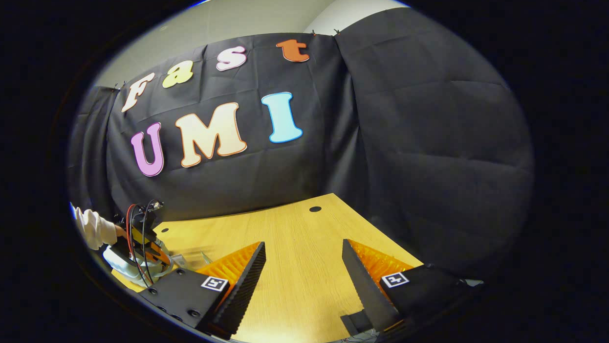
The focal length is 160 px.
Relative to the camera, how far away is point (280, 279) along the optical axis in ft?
1.02

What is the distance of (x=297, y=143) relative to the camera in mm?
769

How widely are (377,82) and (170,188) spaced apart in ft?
4.25

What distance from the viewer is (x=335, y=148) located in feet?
2.70

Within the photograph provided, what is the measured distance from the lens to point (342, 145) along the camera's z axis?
2.754 ft

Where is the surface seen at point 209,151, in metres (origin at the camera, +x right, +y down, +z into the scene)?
(-0.480, -0.117, 0.682)

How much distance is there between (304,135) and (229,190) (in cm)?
49.6

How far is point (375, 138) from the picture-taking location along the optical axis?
764 mm

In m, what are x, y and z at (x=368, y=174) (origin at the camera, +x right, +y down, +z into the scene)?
(0.385, 0.022, 0.890)

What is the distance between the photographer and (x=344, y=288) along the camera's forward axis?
251 mm

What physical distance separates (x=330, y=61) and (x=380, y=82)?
1.295 feet

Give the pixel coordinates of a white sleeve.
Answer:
[93,229]

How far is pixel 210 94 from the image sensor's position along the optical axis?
66.2 cm

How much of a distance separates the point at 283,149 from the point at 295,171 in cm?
13.7

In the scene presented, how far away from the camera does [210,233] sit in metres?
0.57

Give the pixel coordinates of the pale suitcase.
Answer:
[123,265]

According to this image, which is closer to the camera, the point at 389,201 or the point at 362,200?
the point at 389,201

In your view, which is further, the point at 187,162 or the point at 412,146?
the point at 187,162
